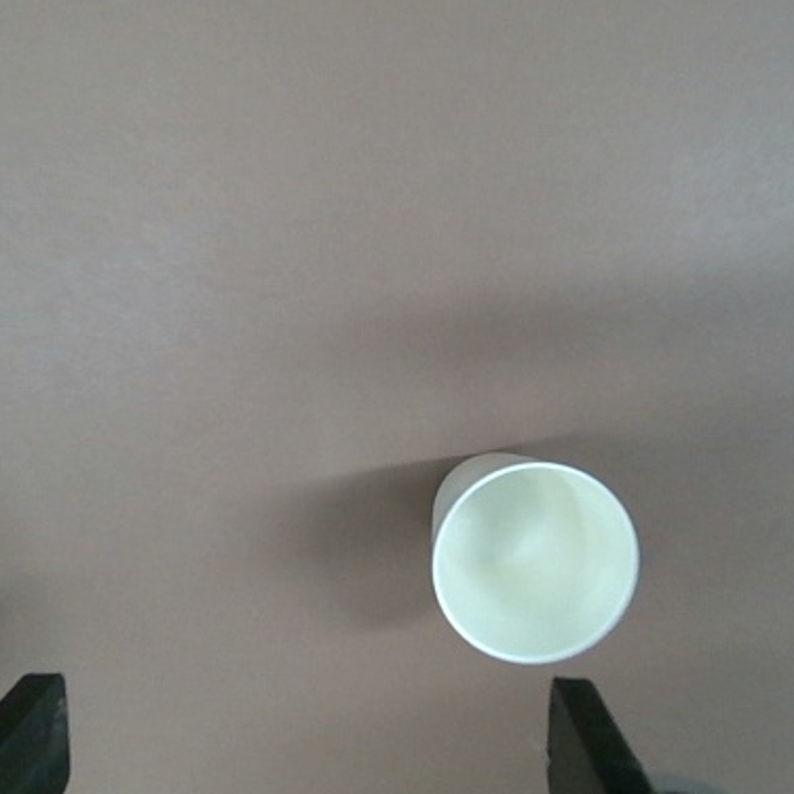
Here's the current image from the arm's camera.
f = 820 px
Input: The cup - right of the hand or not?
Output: Yes.
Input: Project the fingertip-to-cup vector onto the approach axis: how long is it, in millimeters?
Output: 215 millimeters.
